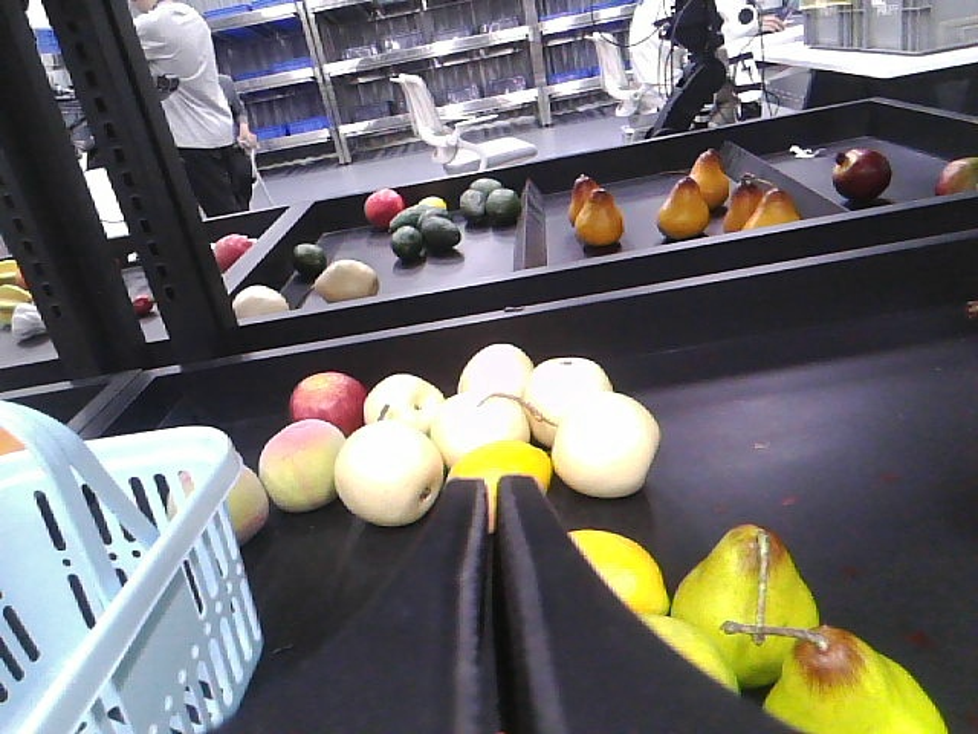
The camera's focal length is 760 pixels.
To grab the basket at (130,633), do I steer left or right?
Left.

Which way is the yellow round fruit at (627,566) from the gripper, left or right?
Confirmed: right.

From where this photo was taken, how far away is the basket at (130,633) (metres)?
It's roughly 0.332 m from the lens.

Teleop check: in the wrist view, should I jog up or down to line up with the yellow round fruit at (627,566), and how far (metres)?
Move 0.206 m down.

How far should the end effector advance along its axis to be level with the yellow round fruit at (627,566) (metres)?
I'd say 0.260 m.

